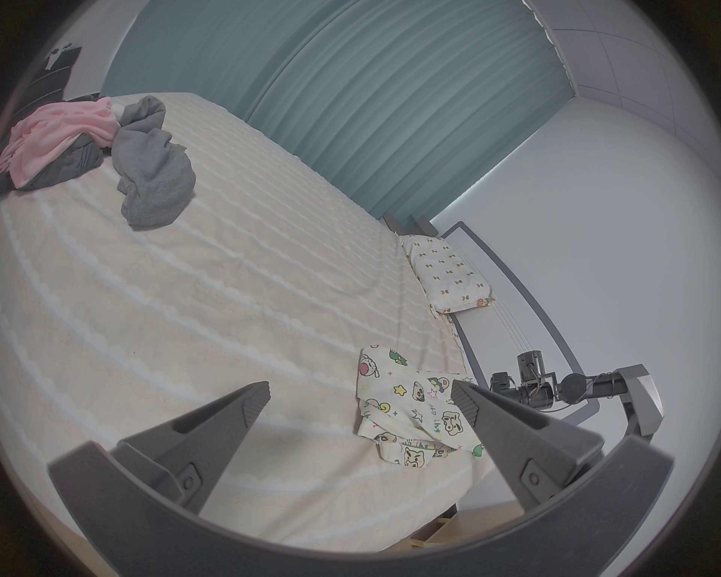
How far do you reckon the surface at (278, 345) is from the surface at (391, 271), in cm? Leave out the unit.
63.9
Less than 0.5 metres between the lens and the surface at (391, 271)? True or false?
False
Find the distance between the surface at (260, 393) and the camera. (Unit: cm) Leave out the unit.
8.7
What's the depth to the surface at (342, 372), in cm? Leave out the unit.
32.7
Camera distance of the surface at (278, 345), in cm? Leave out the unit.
27.1
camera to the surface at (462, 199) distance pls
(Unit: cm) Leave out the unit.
151.1
